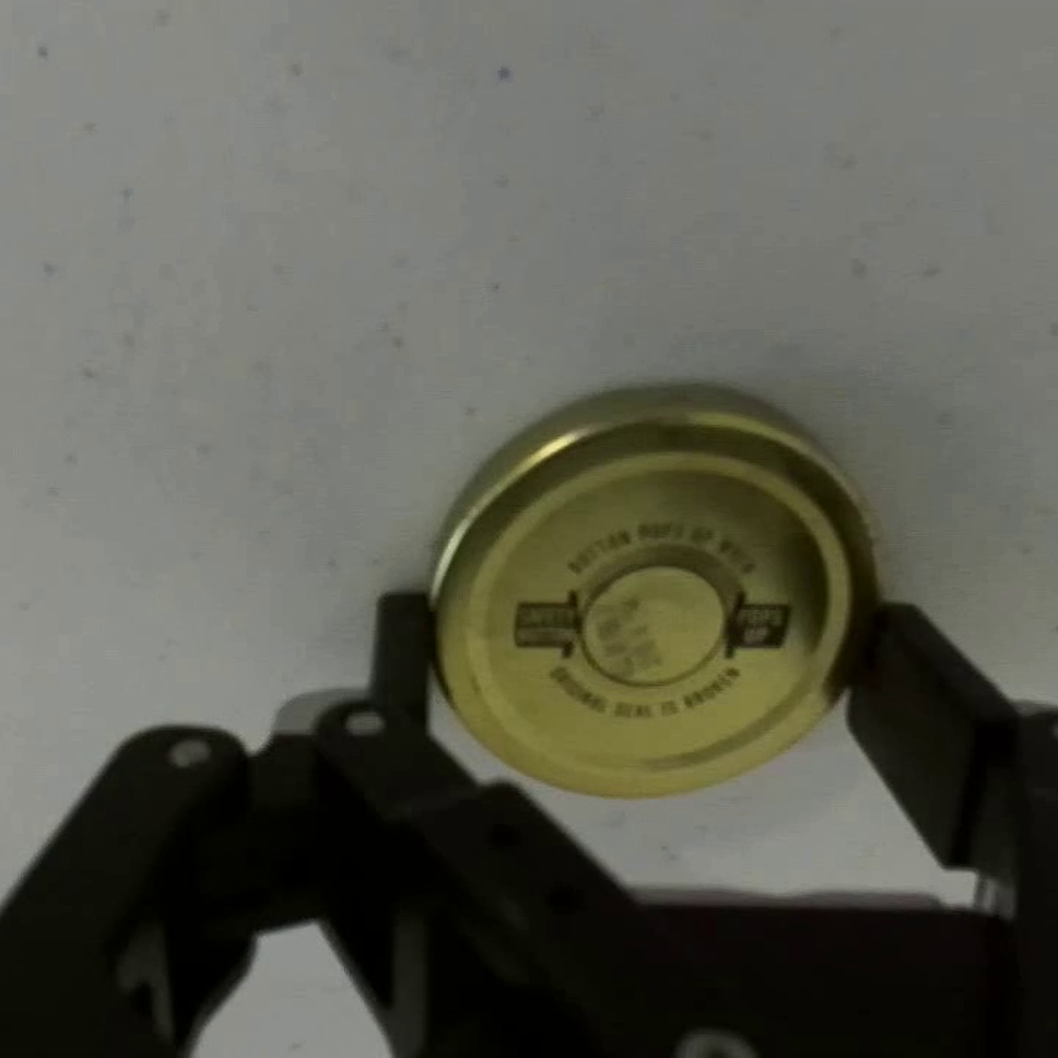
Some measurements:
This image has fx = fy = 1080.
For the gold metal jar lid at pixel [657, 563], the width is 6.4 cm.
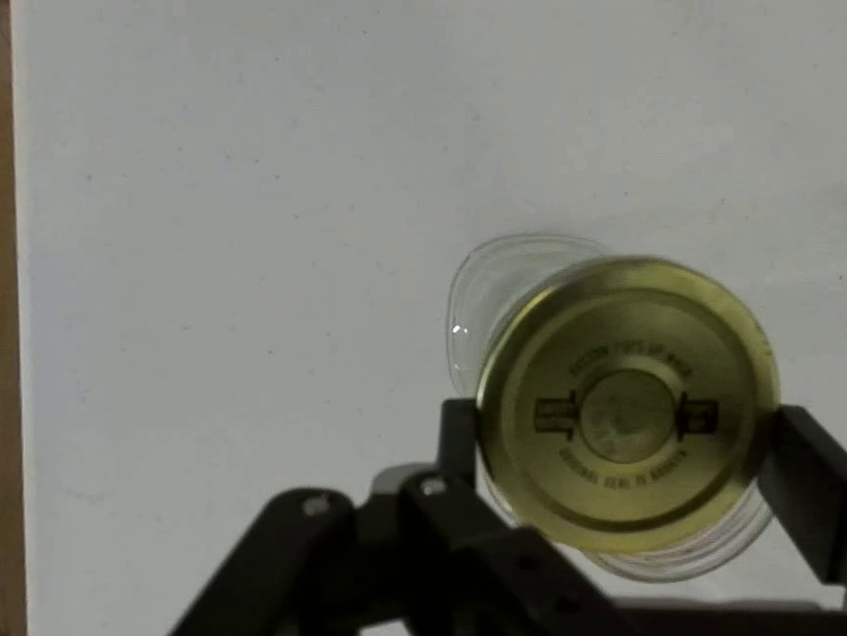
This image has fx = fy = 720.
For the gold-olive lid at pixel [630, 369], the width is 6.5 cm.
